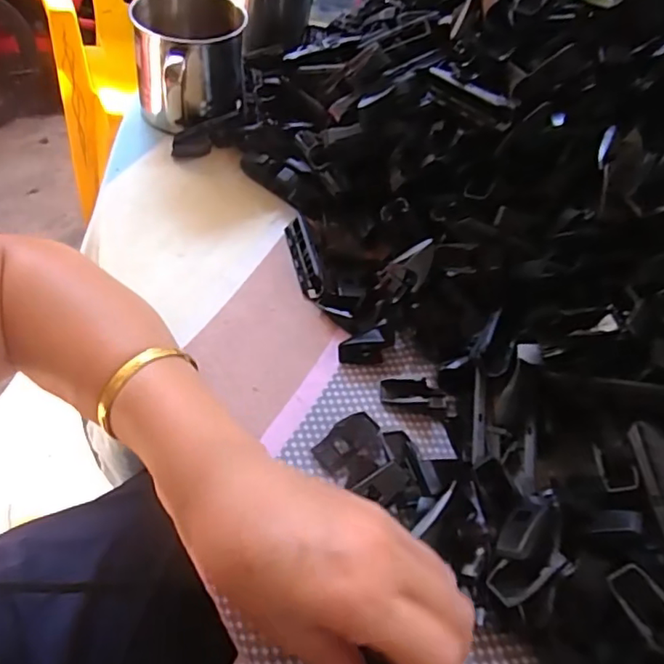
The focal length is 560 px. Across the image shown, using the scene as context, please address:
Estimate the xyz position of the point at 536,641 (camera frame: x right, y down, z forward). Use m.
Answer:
(0.094, 0.145, 0.292)

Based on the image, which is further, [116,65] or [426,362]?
[116,65]

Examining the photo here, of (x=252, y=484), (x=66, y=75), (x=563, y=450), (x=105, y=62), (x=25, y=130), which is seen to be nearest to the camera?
(x=252, y=484)

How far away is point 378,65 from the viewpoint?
0.388m

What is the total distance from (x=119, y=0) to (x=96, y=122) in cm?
37.4

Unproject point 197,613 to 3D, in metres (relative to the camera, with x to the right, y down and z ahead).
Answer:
(-0.126, 0.255, 0.518)

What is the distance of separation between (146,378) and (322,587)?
0.412ft

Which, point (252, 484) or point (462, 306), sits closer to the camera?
point (252, 484)

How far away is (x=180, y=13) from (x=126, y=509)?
44.5cm

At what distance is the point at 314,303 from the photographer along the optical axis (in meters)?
0.382

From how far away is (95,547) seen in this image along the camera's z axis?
475 mm

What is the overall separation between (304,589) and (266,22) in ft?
1.656

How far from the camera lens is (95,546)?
475mm

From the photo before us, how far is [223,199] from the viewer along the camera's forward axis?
0.424 m

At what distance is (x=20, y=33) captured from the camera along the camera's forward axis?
4.726ft

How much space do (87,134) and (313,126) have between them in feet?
3.014

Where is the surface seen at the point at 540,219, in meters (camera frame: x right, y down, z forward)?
(0.129, -0.073, 0.369)

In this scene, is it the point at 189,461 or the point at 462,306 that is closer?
the point at 189,461

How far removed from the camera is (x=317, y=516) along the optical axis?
232mm

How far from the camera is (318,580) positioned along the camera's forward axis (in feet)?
0.705

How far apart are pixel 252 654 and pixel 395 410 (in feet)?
0.492

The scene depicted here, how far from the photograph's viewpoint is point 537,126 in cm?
36.1

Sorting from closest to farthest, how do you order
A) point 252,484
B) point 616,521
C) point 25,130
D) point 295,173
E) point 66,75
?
point 252,484 < point 616,521 < point 295,173 < point 66,75 < point 25,130
